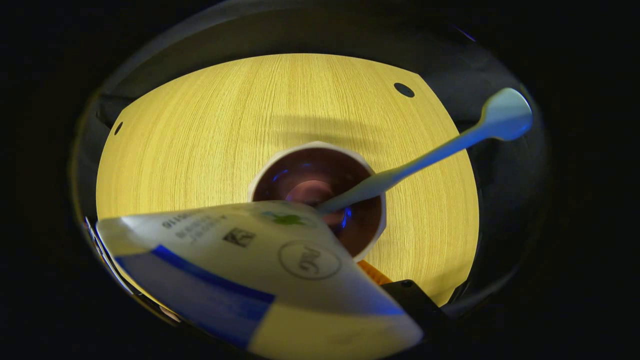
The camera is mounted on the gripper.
Estimate how far point (328,75) lies from point (225,90) in the physical scene. A rough figure will do. -> 22 cm.
How far is point (426,101) from me, looking through this camera? A rough figure will do. -> 30 cm.
How far back from the lens is point (225,90)? A rough figure will do. -> 24 cm.
